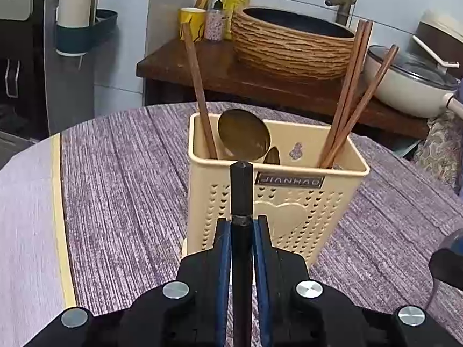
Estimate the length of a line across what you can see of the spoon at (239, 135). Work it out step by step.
Real size ≈ 3.6 cm
Opposite edges: (224, 146), (262, 121)
Size in the image = √((262 − 224)² + (146 − 121)²) = 45 px
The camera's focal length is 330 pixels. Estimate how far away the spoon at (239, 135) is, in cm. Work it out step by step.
Depth = focal length × real size ÷ size in the image = 330 × 3.6 ÷ 45 = 26.4 cm
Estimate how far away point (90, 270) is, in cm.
28.7
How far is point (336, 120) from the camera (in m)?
0.29
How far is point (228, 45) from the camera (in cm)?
105.3
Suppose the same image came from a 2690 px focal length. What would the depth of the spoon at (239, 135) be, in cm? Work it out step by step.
Depth = focal length × real size ÷ size in the image = 2690 × 3.6 ÷ 45 = 215.2 cm
